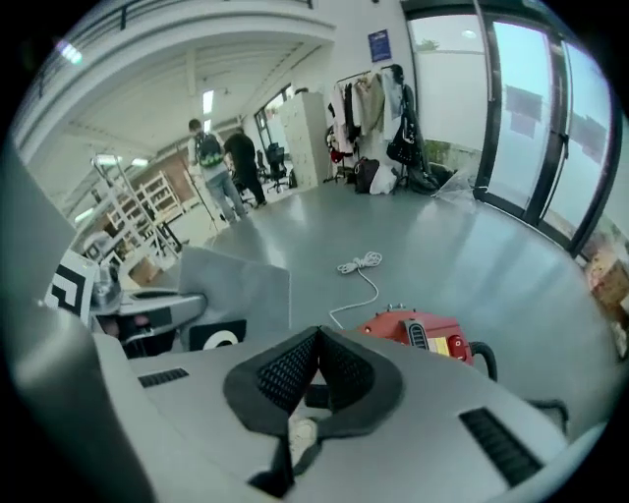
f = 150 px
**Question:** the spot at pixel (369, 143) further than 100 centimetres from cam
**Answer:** Yes

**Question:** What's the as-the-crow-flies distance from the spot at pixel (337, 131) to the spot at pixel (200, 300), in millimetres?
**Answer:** 2425 millimetres

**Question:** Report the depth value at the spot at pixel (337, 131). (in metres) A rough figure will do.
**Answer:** 1.73 metres

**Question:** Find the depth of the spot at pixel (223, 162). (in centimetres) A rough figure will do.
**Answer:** 173 centimetres

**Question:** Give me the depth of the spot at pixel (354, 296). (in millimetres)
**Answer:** 809 millimetres

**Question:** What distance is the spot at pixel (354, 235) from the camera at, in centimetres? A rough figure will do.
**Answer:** 121 centimetres

